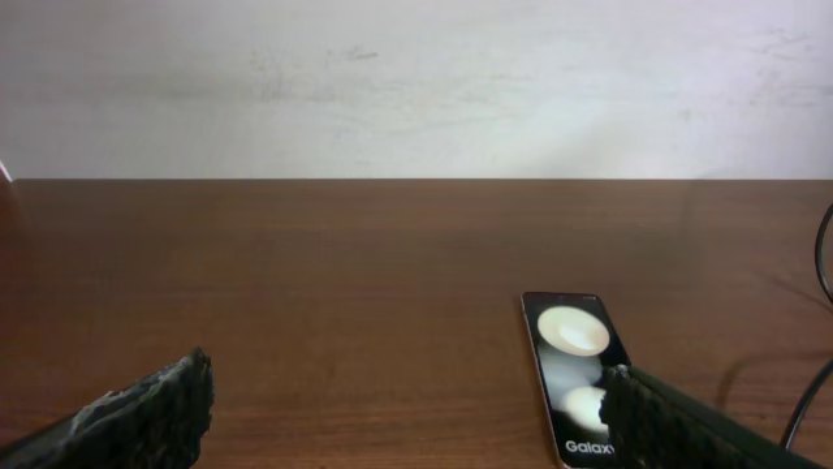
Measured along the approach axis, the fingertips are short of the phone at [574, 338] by 0.196 m.
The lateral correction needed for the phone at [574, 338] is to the right.
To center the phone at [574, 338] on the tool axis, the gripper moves 0.125 m to the right and 0.149 m down.
